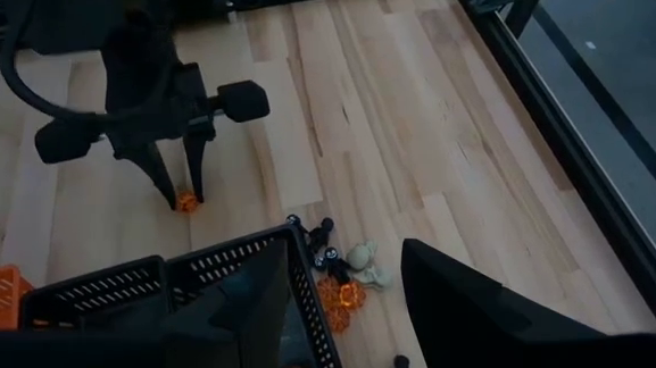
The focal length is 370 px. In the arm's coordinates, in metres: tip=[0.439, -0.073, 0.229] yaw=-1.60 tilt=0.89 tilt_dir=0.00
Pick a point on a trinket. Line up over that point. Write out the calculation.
Trinket: pixel (184, 200)
Spot straight below the gripper: (329, 346)
Offset right in the picture: about -0.141 m
Offset up in the picture: about 0.143 m
Picture right, in the arm's axes = (cos(yaw), sin(yaw)) = (cos(-1.60), sin(-1.60)) = (-0.029, -1.000)
Picture up, in the arm's axes = (-sin(yaw), cos(yaw)) = (1.000, -0.029)
Move = offset right * picture right + offset up * picture up = -0.141 * (-0.029, -1.000) + 0.143 * (1.000, -0.029) = (0.147, 0.137) m
Target = tip + move = (0.439, -0.073) + (0.147, 0.137) = (0.586, 0.064) m
Length of the move = sqrt(0.147^2 + 0.137^2) = 0.201 m
Lined up before the move (within 0.02 m)? 0.201 >= 0.02, so no
